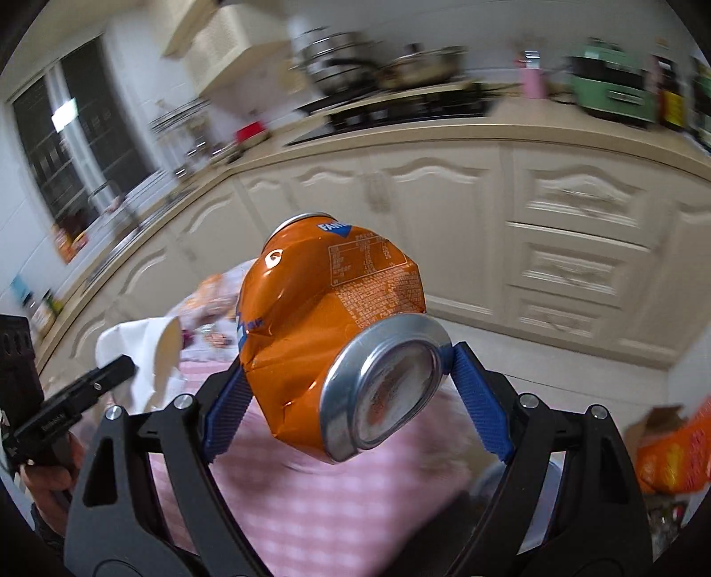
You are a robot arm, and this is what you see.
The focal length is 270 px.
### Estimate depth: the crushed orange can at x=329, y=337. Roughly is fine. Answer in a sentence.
The distance from the camera to the crushed orange can at x=329, y=337 is 9 centimeters.

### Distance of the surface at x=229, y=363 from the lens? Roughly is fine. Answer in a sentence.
The z-distance from the camera to the surface at x=229, y=363 is 32 centimeters.

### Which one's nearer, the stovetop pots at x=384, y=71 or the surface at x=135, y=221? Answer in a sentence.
The nearer to the camera, of the stovetop pots at x=384, y=71 and the surface at x=135, y=221, is the stovetop pots at x=384, y=71.

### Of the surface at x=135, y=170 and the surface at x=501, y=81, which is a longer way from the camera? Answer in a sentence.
Of the surface at x=135, y=170 and the surface at x=501, y=81, the more remote from the camera is the surface at x=135, y=170.

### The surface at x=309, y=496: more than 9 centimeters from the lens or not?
Yes.

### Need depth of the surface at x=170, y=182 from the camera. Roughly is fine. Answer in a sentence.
The depth of the surface at x=170, y=182 is 141 centimeters.

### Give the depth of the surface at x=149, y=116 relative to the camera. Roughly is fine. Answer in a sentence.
From the viewpoint of this photo, the surface at x=149, y=116 is 116 centimeters away.

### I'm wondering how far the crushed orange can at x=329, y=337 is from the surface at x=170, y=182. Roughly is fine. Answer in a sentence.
The 3D distance between the surface at x=170, y=182 and the crushed orange can at x=329, y=337 comes to 189 centimeters.

